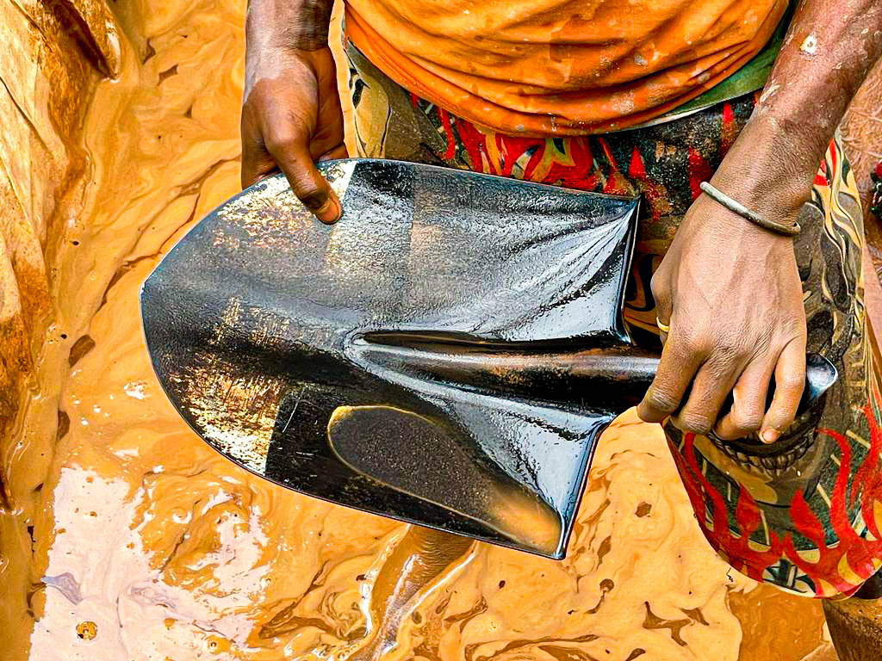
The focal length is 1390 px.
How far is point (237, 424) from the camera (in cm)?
98.6
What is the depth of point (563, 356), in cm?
92.0
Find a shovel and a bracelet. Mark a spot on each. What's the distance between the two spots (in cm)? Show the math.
Shovel: at (411, 344), depth ≈ 98.3 cm
Bracelet: at (748, 213), depth ≈ 75.9 cm
Gap in the image plane ≈ 20.3 cm
Depth gap = 98.3 - 75.9 = 22.4 cm
Straight-line distance = √(gap in the image plane² + depth gap²) = √(20.3² + 22.4²) = 30.2 cm
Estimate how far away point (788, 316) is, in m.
0.770
